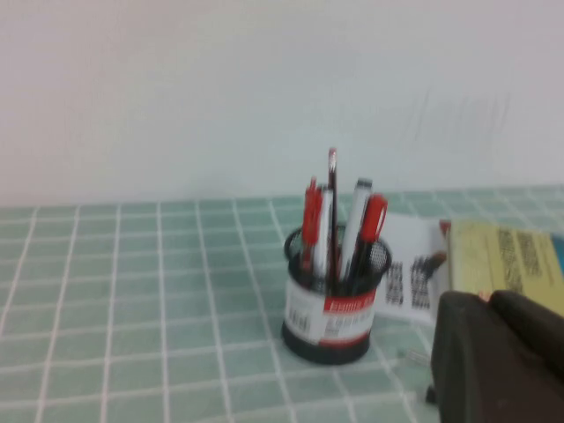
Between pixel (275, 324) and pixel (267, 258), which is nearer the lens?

Pixel (275, 324)

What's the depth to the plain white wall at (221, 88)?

24.7 in

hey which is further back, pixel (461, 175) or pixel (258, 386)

Pixel (461, 175)

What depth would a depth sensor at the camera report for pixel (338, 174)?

28.5 in

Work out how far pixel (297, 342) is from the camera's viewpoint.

18.0 in

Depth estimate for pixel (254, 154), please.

27.0 in

